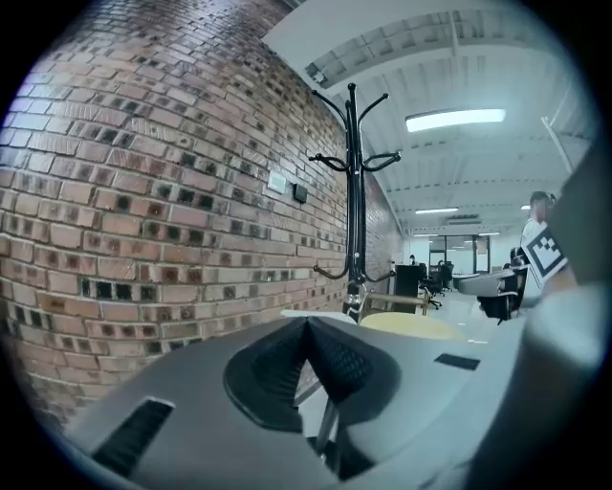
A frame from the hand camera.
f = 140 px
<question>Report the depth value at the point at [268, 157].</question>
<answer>Roughly 610 mm</answer>
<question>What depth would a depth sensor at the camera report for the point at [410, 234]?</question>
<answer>Roughly 4688 mm</answer>
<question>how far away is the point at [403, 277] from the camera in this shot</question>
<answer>Roughly 2338 mm</answer>
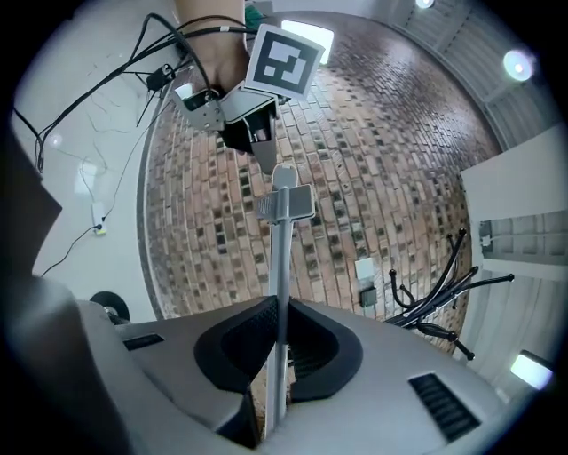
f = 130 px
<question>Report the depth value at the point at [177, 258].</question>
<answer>Roughly 699 mm</answer>
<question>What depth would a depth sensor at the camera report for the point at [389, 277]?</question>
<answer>Roughly 576 mm</answer>
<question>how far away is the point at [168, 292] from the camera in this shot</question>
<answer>Roughly 702 mm</answer>
